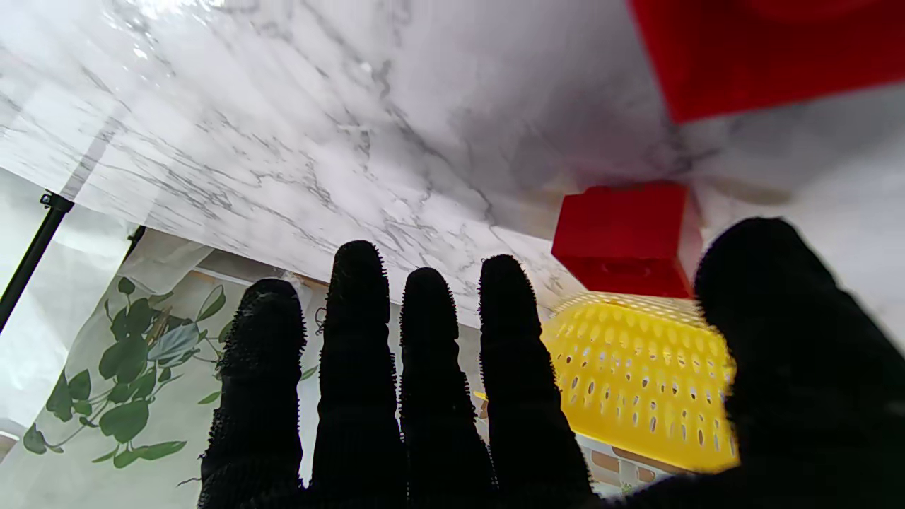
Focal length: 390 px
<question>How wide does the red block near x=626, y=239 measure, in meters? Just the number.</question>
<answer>0.031</answer>
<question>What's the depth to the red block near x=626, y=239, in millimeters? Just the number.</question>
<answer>98</answer>
